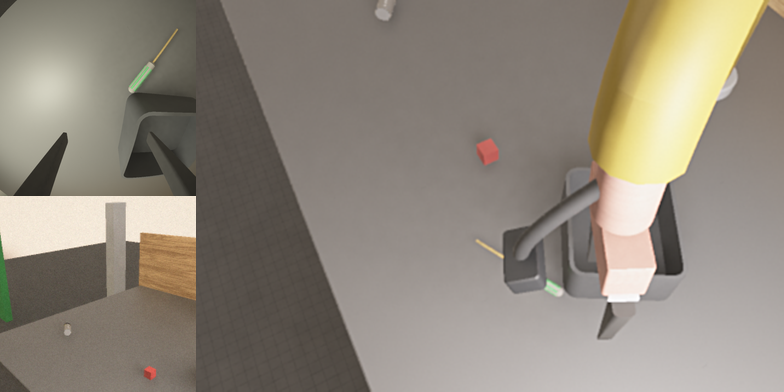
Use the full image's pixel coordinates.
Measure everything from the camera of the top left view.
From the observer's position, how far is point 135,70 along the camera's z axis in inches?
6.28

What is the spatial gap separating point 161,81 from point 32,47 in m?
0.209

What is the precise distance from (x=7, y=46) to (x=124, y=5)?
204 mm

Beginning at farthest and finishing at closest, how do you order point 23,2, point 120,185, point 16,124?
point 120,185, point 16,124, point 23,2

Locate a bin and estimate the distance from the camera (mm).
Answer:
(167, 128), 189 mm

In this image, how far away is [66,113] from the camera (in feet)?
0.627

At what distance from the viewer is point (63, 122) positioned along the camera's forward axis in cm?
19.8

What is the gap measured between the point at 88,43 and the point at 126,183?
1.148 feet

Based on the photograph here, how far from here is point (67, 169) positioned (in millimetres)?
251

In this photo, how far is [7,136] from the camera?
0.753 feet

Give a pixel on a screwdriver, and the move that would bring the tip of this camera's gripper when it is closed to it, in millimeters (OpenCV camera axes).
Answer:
[146, 70], offset (56, -77, 36)

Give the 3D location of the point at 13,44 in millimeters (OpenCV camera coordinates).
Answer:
(-144, -92, 152)

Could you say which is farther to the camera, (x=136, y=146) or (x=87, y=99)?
(x=136, y=146)

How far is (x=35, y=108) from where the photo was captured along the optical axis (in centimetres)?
19.3

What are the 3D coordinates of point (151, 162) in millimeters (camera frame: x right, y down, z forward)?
(100, 122, 182)

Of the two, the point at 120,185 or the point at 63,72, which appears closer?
the point at 63,72

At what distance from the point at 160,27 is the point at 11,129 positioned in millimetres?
356

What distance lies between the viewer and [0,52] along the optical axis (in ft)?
0.514

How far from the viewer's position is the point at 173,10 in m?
0.119
